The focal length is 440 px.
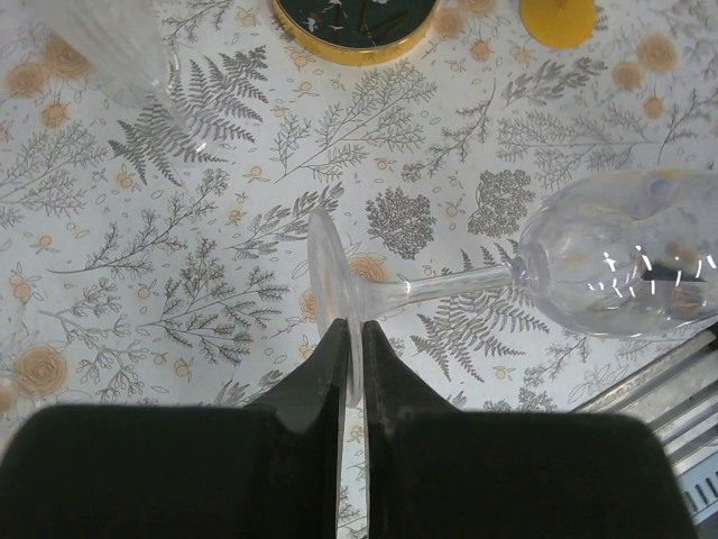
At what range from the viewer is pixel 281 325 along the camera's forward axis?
354 millimetres

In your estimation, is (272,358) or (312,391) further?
(272,358)

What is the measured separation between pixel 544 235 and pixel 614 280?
0.029 m

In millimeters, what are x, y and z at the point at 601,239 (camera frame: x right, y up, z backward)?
(88, 13, -158)

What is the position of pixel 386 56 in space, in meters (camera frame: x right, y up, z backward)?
(0.022, 0.193, -0.383)

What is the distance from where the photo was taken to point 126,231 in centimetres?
35.3

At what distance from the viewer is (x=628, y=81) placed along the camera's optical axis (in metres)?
0.409

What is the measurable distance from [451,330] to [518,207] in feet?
0.410

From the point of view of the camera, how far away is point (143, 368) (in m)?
0.341

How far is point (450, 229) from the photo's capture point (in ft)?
1.234

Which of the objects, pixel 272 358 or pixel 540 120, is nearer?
pixel 272 358

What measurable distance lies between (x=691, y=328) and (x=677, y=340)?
19mm

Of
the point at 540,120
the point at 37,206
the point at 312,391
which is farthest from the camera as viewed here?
the point at 540,120

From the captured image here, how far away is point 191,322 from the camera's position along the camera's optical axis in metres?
0.349

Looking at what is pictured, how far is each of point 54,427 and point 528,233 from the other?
171 mm

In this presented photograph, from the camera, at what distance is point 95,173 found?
35.7 centimetres

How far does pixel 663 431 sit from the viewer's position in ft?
1.213
